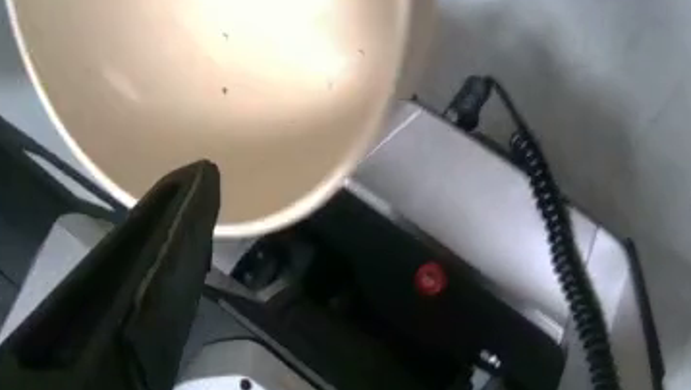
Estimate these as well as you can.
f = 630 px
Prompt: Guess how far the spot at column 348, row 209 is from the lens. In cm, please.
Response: 58

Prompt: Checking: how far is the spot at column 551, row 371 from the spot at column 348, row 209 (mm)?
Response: 227

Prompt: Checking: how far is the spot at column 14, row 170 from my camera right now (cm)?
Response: 43

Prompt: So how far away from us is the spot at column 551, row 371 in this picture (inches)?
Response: 21

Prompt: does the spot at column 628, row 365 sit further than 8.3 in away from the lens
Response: Yes

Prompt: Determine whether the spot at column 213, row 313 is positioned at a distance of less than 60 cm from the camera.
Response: Yes

